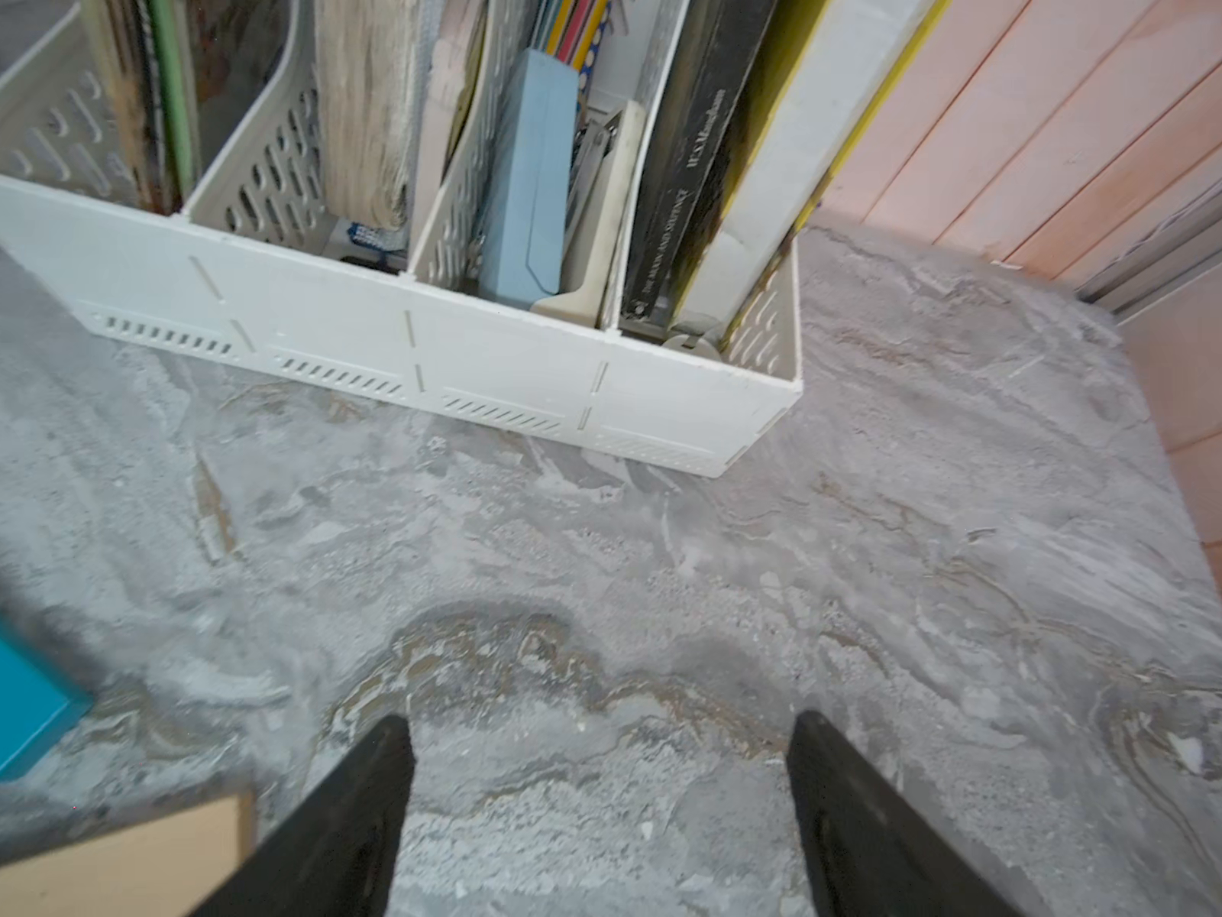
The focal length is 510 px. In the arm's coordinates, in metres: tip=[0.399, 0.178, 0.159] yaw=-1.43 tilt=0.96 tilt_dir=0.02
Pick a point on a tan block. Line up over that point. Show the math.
Tan block: pixel (100, 864)
Spot straight below the gripper: (546, 743)
Error right in the image ≈ -0.148 m
Error up in the image ≈ -0.036 m
Image right, in the arm's axes = (cos(yaw), sin(yaw)) = (cos(-1.43), sin(-1.43)) = (0.140, -0.990)
Image up, in the arm's axes = (-sin(yaw), cos(yaw)) = (0.990, 0.140)
Move = error right * image right + error up * image up = -0.148 * (0.140, -0.990) + (-0.036) * (0.990, 0.140) = (-0.056, 0.141) m
Goal = tip + move = (0.399, 0.178) + (-0.056, 0.141) = (0.343, 0.319) m
Distance to move = sqrt((-0.056)^2 + 0.141^2) = 0.152 m
Lined up already (within 0.02 m)? 0.152 >= 0.02, so no
